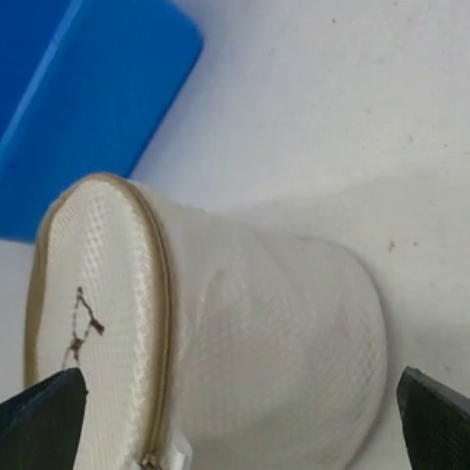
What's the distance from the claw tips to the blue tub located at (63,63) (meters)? 0.371m
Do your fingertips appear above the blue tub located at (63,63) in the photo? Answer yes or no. no
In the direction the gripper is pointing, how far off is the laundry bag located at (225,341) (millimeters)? 52mm
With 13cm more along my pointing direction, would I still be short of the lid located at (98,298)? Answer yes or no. no
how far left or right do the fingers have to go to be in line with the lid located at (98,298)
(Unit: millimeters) 61mm left
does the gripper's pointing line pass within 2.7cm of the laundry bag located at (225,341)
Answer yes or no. no
